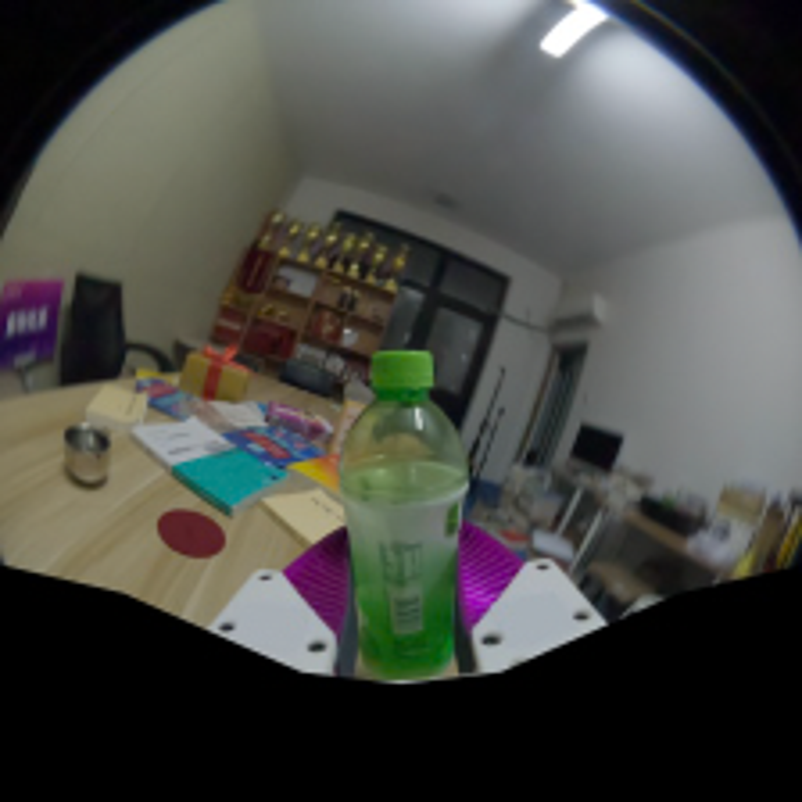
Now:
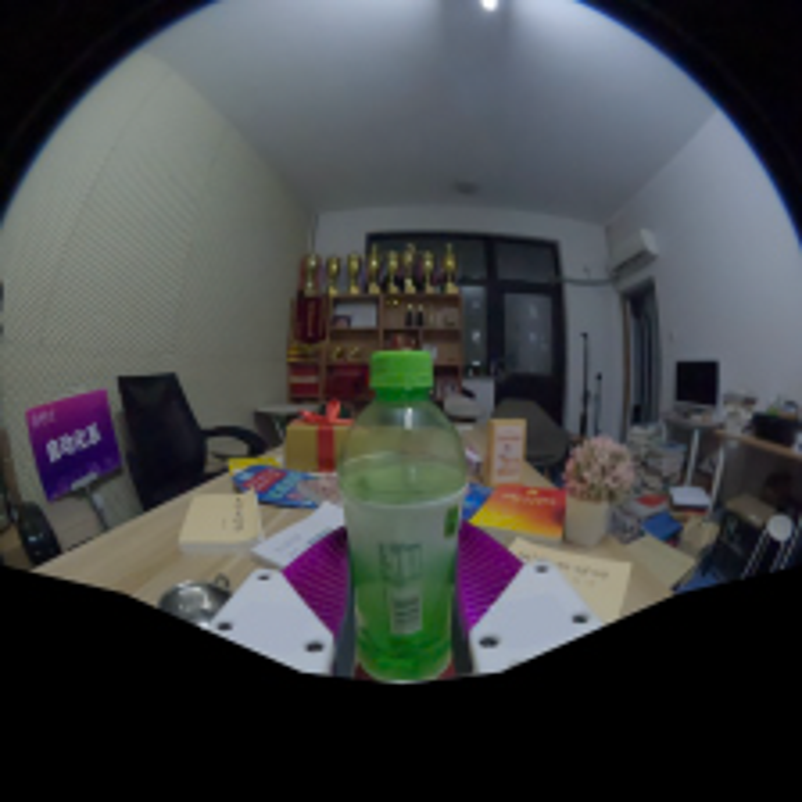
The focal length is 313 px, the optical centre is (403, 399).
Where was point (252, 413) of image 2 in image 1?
[173, 341]
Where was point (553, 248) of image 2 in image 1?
[503, 283]
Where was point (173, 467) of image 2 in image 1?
[94, 368]
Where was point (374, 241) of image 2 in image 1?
[340, 219]
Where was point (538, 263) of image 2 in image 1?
[484, 290]
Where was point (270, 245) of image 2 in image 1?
[247, 190]
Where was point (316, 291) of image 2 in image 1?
[270, 247]
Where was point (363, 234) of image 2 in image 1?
[333, 209]
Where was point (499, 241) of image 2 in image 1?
[455, 259]
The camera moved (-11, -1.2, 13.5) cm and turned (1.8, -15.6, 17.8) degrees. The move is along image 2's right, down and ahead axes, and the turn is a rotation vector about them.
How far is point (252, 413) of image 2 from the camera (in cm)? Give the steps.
Match in image 1: (173, 341)
Lens distortion: too large to triangulate
Depth by eye ≈ 256.1 cm
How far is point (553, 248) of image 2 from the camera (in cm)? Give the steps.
Match in image 1: (503, 283)
Lens distortion: too large to triangulate
Depth by eye ≈ 317.8 cm
